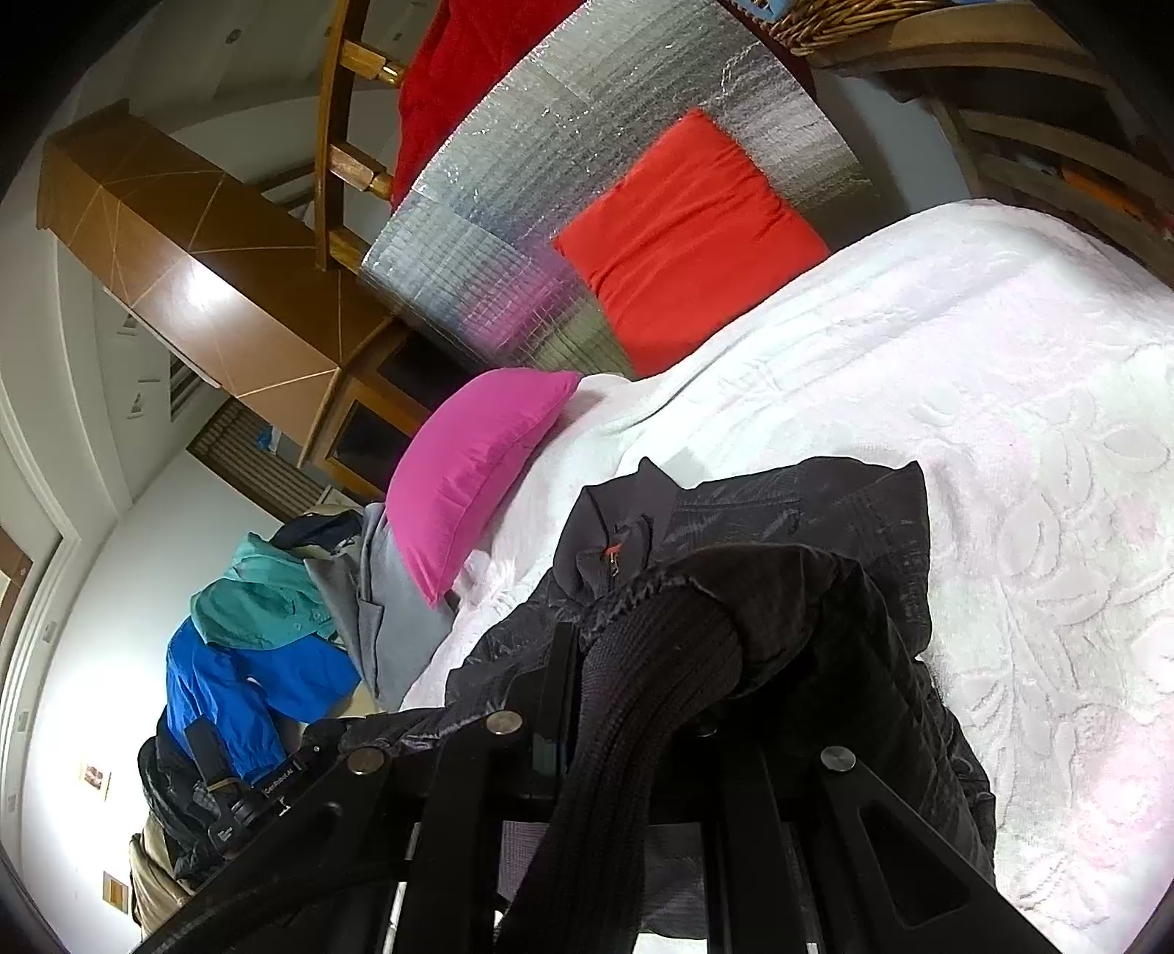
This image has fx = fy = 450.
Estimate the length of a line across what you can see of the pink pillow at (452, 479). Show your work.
Real size ≈ 34.4 cm
Edges: (402, 559), (523, 368)
Size in pixels = sqrt((523 - 402)^2 + (559 - 368)^2) = 226 px
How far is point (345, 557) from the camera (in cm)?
93.7
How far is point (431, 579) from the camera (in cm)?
62.8
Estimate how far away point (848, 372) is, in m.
0.352
